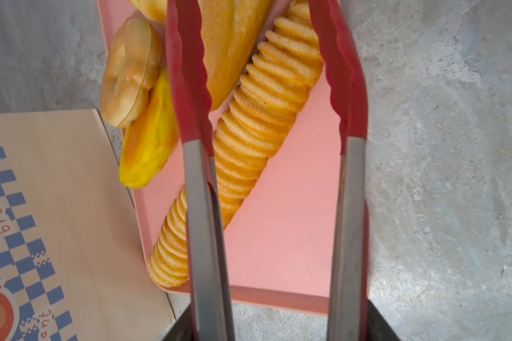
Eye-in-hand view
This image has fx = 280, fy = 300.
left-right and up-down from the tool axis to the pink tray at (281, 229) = left by 0.2 cm, down by 9.5 cm
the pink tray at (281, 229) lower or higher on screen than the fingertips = higher
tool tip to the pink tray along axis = 14.9 cm
